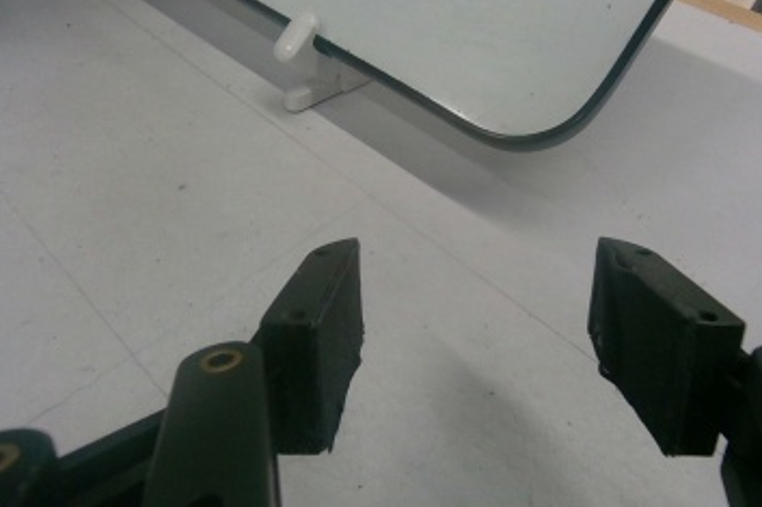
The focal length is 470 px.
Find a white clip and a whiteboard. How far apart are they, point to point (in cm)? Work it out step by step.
White clip: at (333, 78), depth ≈ 20.8 cm
Whiteboard: at (510, 57), depth ≈ 16.3 cm
Difference across the image ≈ 7.2 cm
Depth difference = 20.8 − 16.3 = 4.5 cm
Distance = √(difference across the image² + depth difference²) = √(7.2² + 4.5²) = 8.5 cm
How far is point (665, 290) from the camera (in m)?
0.076
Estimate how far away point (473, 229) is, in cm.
17.5
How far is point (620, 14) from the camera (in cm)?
15.3
